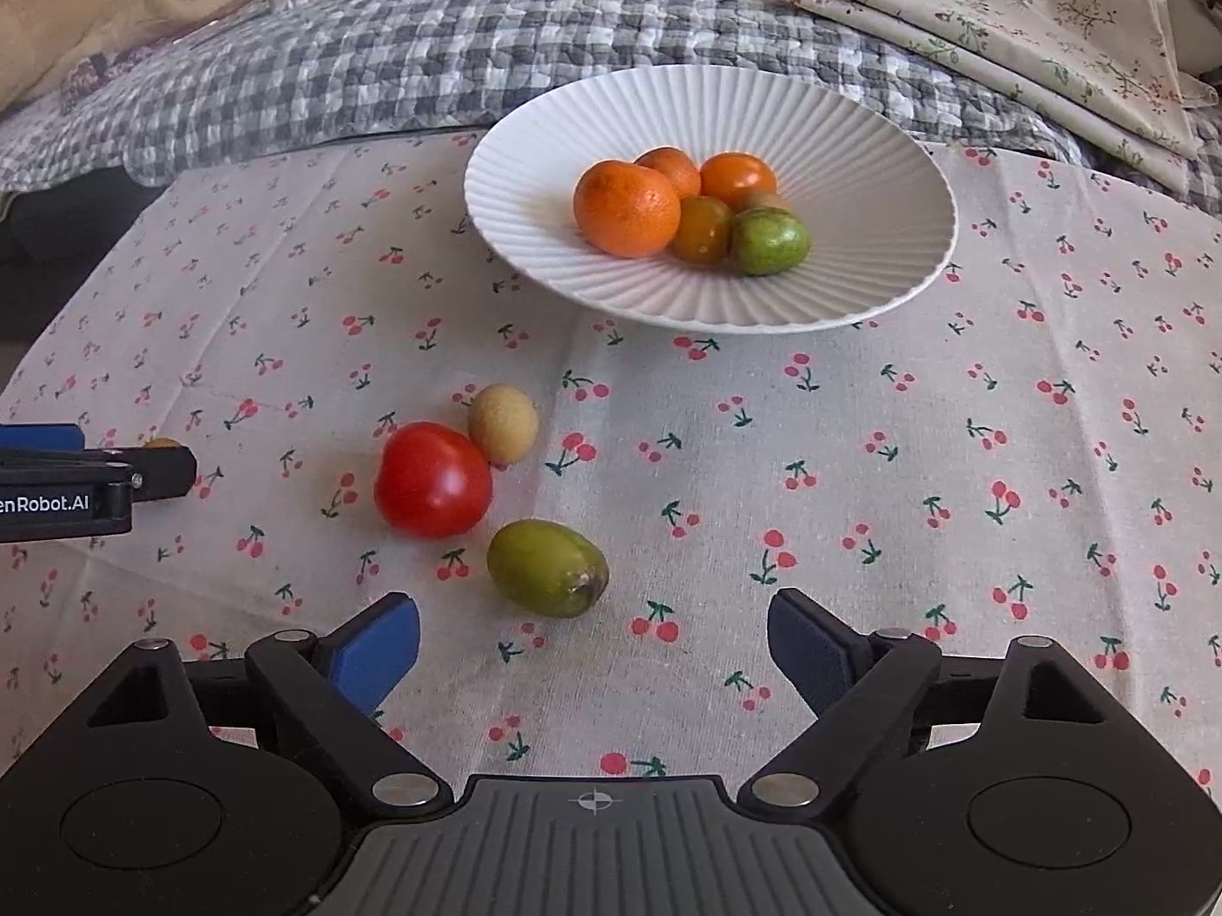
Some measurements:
> width of the green fruit located at (540, 563), in metres? Just the number.
0.036
> Give me the range from the camera to the orange tomato located at (728, 175). Report lengths in metres. Just the number.
0.269
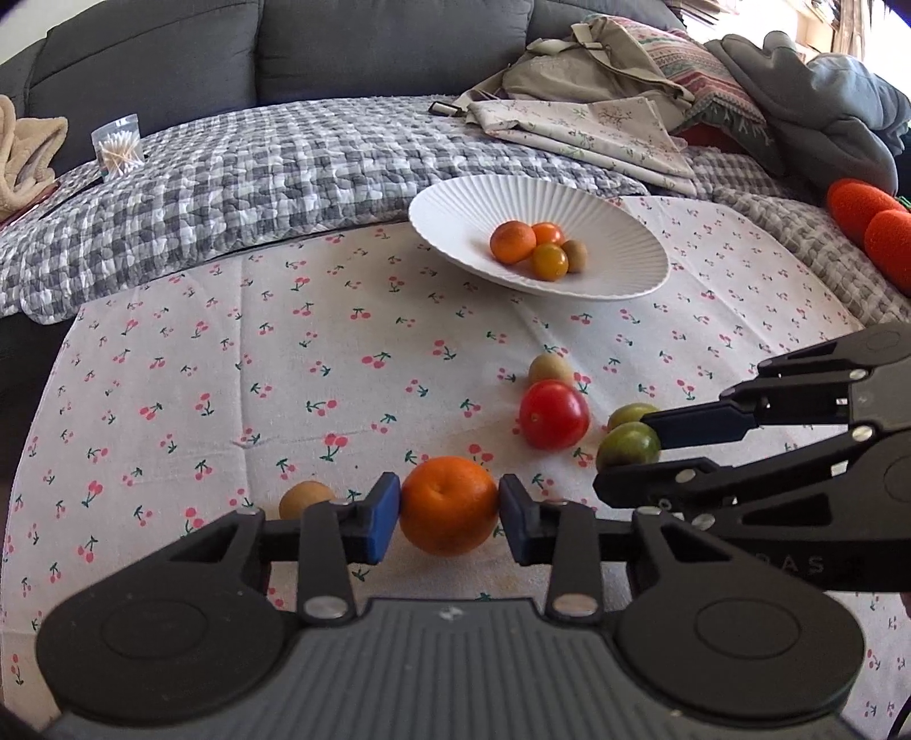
> width of the red tomato located at (555, 409), in metres? Just the number.
0.037
> Give me the range from the camera to the beige bag located at (599, 65). Report lengths in metres. Just the number.
0.599
